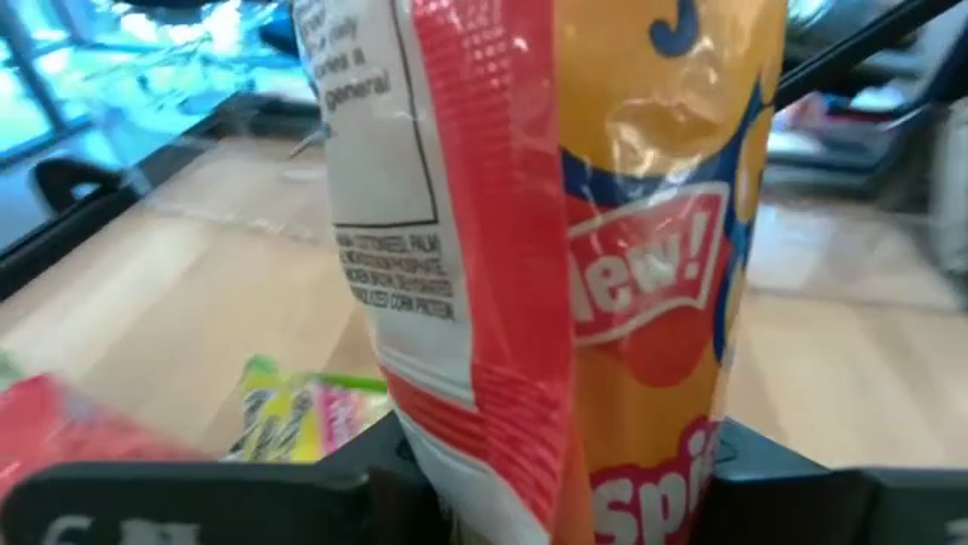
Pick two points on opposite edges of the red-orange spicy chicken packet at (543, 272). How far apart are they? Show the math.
True size ≈ 4.9 cm
Opposite edges: (347, 272), (743, 272)
Size in the image = 743 − 347 = 396 px
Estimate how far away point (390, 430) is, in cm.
6.6
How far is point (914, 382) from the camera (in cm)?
32.4
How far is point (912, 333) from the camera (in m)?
0.360
